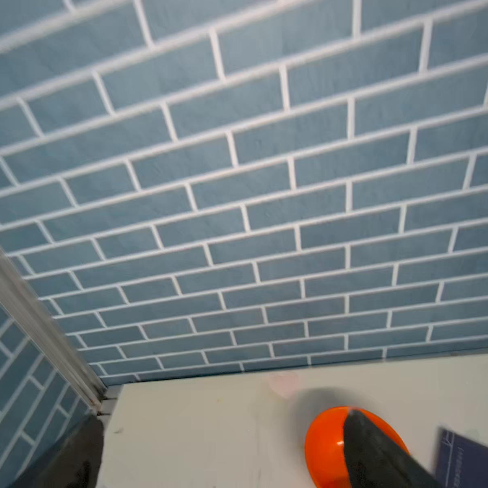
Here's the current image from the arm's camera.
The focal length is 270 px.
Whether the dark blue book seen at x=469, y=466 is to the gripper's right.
Yes
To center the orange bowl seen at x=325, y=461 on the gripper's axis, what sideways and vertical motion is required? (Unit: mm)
The alignment correction needed for the orange bowl seen at x=325, y=461 in the gripper's frame is 130 millimetres to the right and 285 millimetres down.
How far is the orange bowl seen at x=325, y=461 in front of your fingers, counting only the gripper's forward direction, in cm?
Along the tool axis, the orange bowl seen at x=325, y=461 sits beyond the tool tip by 13.6 centimetres.
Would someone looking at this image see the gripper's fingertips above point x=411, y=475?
Yes.
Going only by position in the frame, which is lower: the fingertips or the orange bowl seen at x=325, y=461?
The orange bowl seen at x=325, y=461 is lower in the frame.
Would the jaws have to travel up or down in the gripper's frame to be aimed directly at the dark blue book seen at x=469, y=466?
For pointing at the dark blue book seen at x=469, y=466, the required vertical shift in the gripper frame is down.
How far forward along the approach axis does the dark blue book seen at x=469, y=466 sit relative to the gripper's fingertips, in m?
Measured along the approach axis, the fingertips are short of the dark blue book seen at x=469, y=466 by 0.113 metres.
